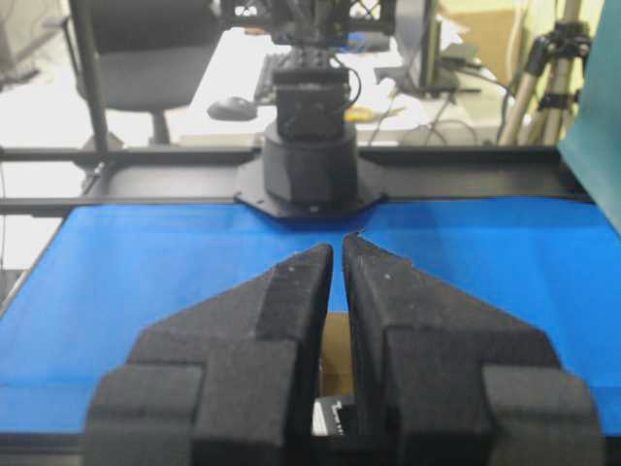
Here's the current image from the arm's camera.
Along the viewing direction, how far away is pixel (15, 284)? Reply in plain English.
68.5cm.
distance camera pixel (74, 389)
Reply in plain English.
Around 54.0cm.
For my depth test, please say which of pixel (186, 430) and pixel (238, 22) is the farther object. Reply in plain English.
Pixel (238, 22) is further.
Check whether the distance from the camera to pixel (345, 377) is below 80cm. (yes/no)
Yes
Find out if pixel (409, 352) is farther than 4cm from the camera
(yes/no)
Yes
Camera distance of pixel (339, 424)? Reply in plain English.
Roughly 44.6cm from the viewpoint.
